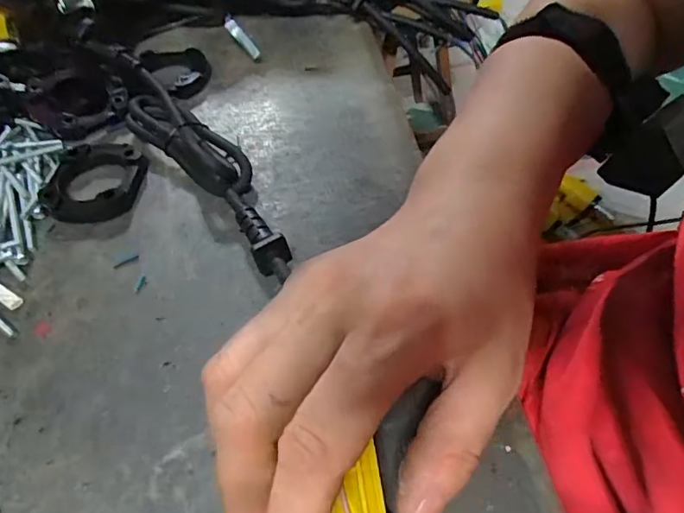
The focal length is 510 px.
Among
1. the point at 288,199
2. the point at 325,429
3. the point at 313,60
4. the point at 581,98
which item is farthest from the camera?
the point at 313,60

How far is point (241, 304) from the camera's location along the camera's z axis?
0.245 meters

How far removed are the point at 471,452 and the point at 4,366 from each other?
0.661 ft

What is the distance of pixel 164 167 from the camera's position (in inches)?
12.14

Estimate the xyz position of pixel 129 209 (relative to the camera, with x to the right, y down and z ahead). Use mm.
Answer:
(-117, -26, 284)

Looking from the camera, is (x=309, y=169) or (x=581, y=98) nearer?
(x=581, y=98)

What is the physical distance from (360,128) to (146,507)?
0.233 meters

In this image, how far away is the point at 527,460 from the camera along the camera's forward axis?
0.192m

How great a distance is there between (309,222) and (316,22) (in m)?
0.211

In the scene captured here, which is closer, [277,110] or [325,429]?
[325,429]

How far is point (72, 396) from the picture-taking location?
21.9cm

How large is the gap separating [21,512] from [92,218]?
0.488ft

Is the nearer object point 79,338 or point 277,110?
point 79,338

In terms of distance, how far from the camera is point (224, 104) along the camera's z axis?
1.122ft

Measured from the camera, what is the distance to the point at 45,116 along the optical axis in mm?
318

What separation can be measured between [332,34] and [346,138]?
0.127m

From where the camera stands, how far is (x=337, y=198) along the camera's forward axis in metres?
0.285

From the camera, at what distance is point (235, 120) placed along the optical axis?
1.089 feet

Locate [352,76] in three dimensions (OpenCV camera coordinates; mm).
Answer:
(7, -125, 356)

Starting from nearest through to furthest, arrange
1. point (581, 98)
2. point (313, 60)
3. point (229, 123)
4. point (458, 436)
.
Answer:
1. point (458, 436)
2. point (581, 98)
3. point (229, 123)
4. point (313, 60)

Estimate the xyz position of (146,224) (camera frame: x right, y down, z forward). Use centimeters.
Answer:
(-10.6, -1.7, 28.0)

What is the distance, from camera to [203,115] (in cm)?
33.7

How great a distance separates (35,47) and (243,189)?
202mm
